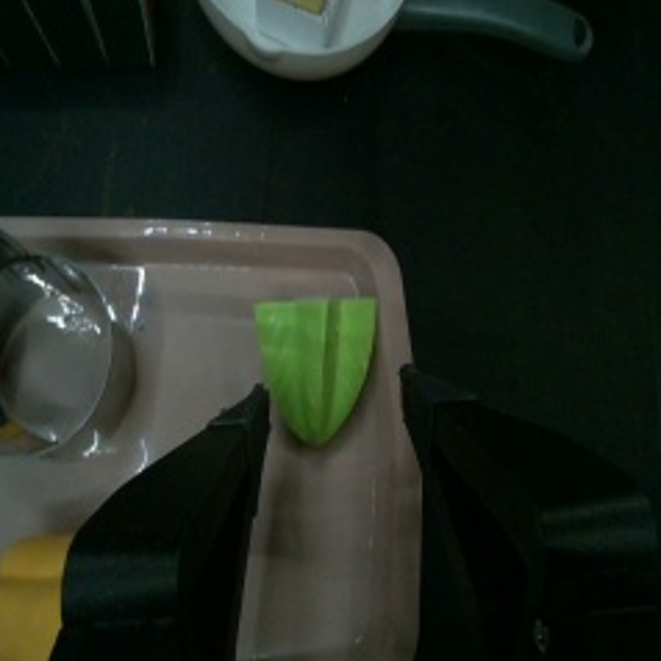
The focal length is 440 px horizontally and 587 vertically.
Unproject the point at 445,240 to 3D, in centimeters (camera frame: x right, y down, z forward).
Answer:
(5.4, -3.2, 20.4)

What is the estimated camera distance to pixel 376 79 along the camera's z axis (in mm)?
211

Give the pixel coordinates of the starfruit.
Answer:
(320, 367)

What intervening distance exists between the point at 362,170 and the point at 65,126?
13.1 centimetres

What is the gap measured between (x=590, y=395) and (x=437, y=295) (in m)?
0.081

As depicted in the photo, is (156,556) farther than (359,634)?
No

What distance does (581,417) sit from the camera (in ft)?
0.659

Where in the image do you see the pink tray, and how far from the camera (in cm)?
(223, 254), 18.4 cm

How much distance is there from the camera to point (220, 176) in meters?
0.193

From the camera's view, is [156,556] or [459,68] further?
[459,68]

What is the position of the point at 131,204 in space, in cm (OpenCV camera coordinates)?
(-8.5, -4.1, 18.5)

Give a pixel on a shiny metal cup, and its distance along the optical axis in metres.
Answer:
(45, 356), 0.168 metres

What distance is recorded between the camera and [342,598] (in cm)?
17.6

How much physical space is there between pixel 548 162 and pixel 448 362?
9.6 centimetres

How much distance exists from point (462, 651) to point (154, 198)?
0.194m

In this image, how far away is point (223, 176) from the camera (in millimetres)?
193

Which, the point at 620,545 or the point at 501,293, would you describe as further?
the point at 501,293

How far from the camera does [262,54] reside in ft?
0.590

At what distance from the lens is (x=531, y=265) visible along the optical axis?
0.208 meters

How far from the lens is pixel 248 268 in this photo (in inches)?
7.34
